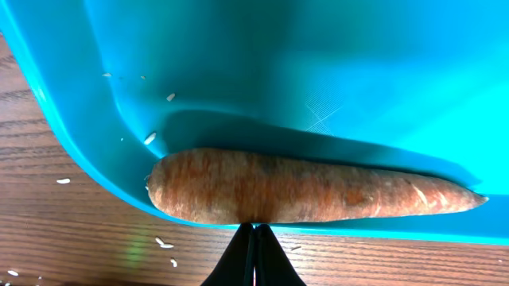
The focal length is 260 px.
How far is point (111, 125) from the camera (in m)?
0.096
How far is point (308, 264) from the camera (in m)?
0.149
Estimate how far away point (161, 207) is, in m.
0.089
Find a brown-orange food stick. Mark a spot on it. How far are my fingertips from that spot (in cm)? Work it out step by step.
Where the fingertips would meet: pixel (252, 235), depth ≈ 9.5 cm
Brown-orange food stick: pixel (309, 187), depth ≈ 9.2 cm
Forward = object depth - fingertip depth = 9.2 - 9.5 = -0.3 cm
Right of the fingertips ≈ 2.0 cm
Down from the fingertips ≈ -1.8 cm
Straight-line distance = √(forward² + right² + down²) = √((-0.3)² + 2.0² + (-1.8)²) = 2.7 cm
